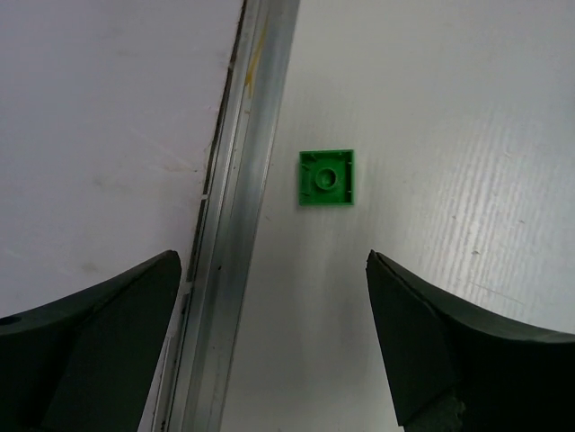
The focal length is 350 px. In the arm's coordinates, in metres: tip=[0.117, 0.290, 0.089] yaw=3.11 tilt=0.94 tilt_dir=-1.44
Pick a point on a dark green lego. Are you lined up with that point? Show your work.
Dark green lego: pixel (326, 170)
Where the gripper would land if lowered straight down: (304, 252)
Gap right in the picture ≈ 0.016 m
Gap up in the picture ≈ 0.050 m
Picture right, in the arm's axes = (cos(yaw), sin(yaw)) = (cos(3.11), sin(3.11)) = (-1.000, 0.032)
Picture up, in the arm's axes = (-sin(yaw), cos(yaw)) = (-0.032, -1.000)
Move = gap right · picture right + gap up · picture up = 0.016 · (-1.000, 0.032) + 0.050 · (-0.032, -1.000) = (-0.018, -0.049) m
New position = tip + move = (0.117, 0.290) + (-0.018, -0.049) = (0.099, 0.241) m
Length of the move = √((-0.018)² + (-0.049)²) = 0.052 m
Lined up (within 0.02 m)? 0.052 ≥ 0.02, so no
